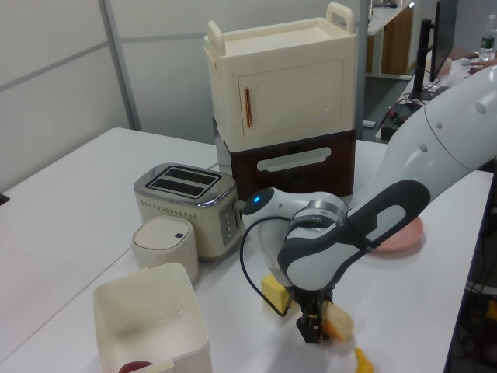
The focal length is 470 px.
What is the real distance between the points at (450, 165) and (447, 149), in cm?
2.3
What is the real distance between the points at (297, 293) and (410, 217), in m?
0.316
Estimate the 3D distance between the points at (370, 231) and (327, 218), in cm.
10.6
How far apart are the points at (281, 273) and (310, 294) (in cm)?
7.8
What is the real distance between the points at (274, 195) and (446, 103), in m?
0.308
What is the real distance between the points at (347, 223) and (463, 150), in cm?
17.7
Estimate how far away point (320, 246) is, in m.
0.687
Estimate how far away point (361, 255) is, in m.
0.681
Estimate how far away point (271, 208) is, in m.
0.785
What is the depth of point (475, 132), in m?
0.579
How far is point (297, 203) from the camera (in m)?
0.785
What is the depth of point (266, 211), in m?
0.784
